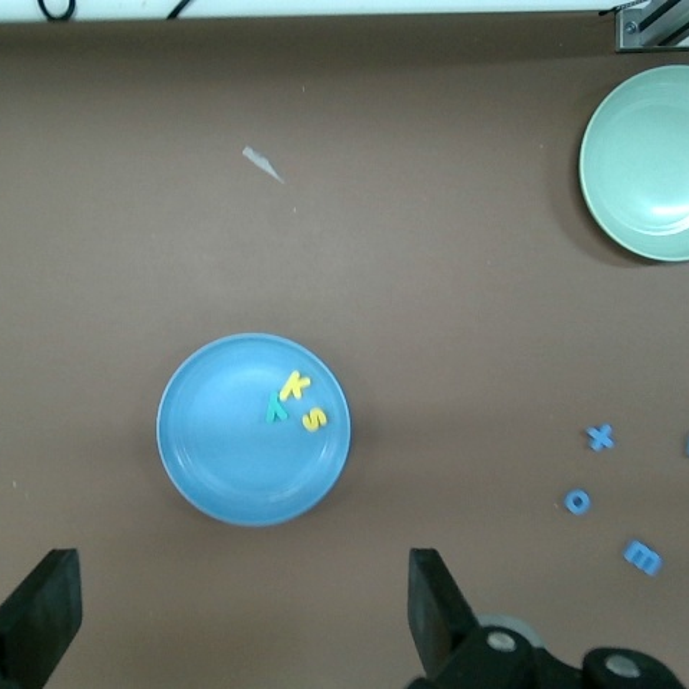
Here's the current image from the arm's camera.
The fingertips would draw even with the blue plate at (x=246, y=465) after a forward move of 418 mm.
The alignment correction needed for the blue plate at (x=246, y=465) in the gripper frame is 28 mm to the left and 97 mm down.
